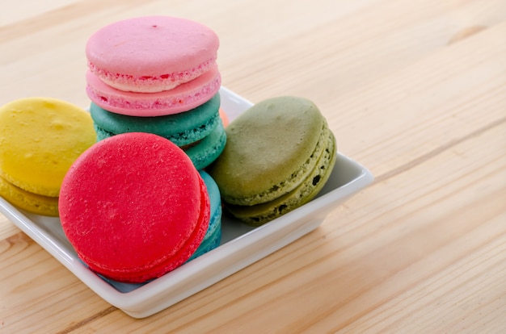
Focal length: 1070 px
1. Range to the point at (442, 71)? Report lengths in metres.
0.473
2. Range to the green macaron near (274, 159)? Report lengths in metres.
0.361
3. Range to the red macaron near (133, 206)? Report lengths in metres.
0.330
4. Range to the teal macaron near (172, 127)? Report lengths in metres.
0.355
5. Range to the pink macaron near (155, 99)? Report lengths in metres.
0.348
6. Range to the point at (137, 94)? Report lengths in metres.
0.348
